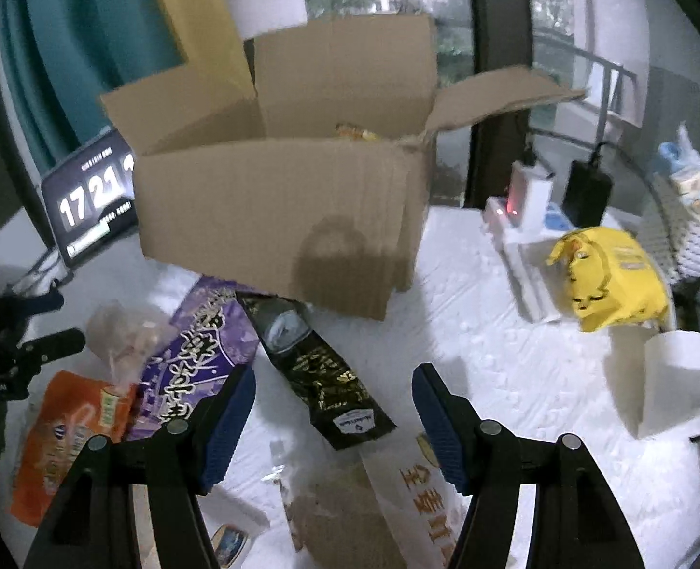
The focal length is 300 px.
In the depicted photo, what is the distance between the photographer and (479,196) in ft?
1.26

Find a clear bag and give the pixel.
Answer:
(120, 336)

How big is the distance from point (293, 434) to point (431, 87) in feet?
1.27

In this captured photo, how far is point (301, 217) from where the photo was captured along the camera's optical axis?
18.5cm

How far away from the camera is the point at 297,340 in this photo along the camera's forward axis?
180mm

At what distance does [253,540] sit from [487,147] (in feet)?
1.50

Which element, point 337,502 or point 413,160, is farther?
point 413,160

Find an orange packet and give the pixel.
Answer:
(72, 422)

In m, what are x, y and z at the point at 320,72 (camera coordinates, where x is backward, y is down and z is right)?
(-0.328, -0.288, -0.036)

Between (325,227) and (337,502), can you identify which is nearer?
(337,502)

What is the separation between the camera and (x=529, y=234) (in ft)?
0.81

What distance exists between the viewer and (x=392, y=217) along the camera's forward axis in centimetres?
16.9

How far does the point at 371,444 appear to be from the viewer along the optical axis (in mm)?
138

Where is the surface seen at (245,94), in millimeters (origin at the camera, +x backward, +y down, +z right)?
(-357, -283, -150)

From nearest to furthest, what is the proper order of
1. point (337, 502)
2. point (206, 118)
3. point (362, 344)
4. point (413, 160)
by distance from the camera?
1. point (337, 502)
2. point (413, 160)
3. point (362, 344)
4. point (206, 118)

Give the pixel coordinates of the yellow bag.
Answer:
[608,277]

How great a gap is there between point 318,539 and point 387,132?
417mm

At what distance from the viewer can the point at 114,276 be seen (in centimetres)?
29.2

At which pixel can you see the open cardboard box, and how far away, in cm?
(280, 215), 18.9 cm

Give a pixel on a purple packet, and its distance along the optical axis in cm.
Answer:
(197, 354), 19.5 cm

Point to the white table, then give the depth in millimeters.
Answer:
(482, 350), 195 millimeters

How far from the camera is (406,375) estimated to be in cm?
18.9

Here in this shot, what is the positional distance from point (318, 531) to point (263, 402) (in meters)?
0.10
